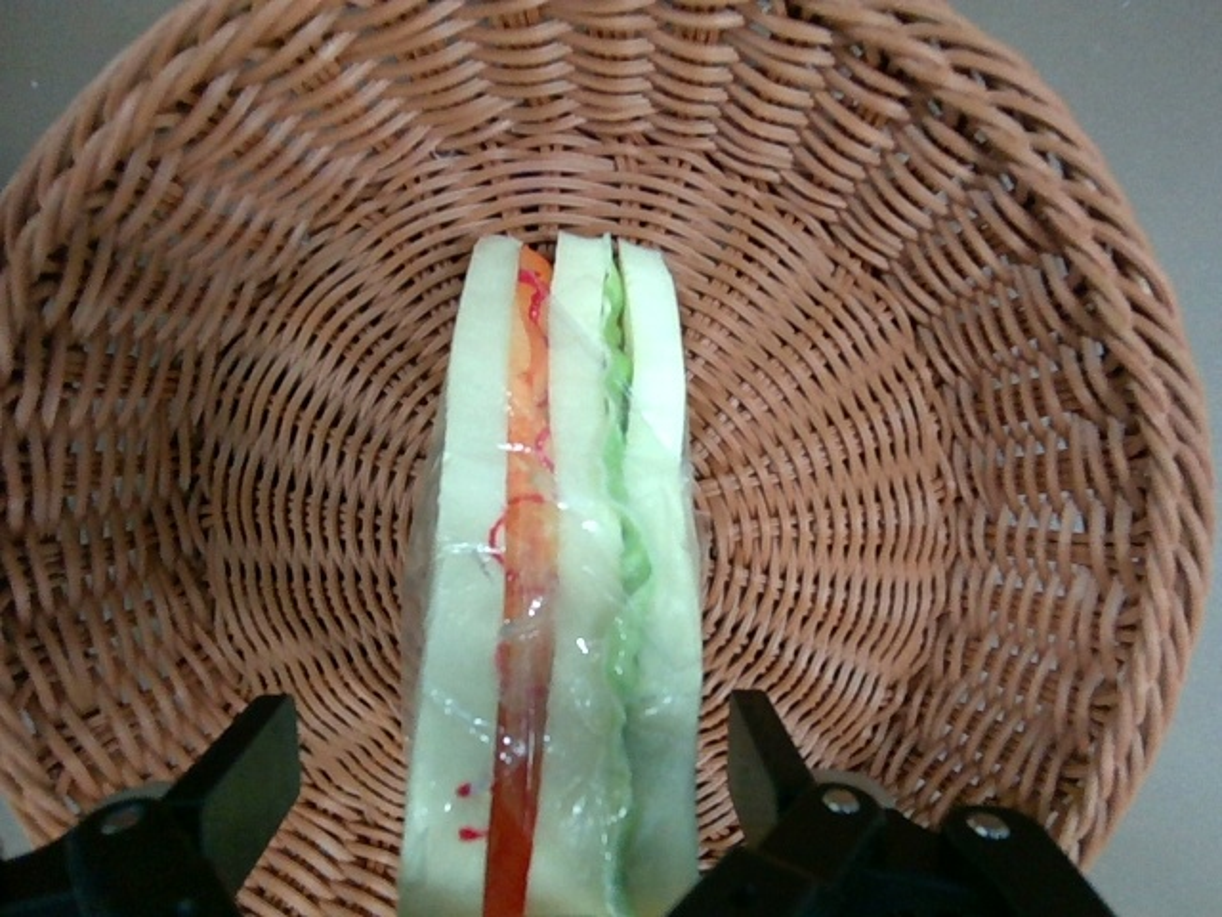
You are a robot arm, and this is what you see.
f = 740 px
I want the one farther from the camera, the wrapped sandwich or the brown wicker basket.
The brown wicker basket
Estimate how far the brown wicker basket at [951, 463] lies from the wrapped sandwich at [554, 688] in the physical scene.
About 5.7 in
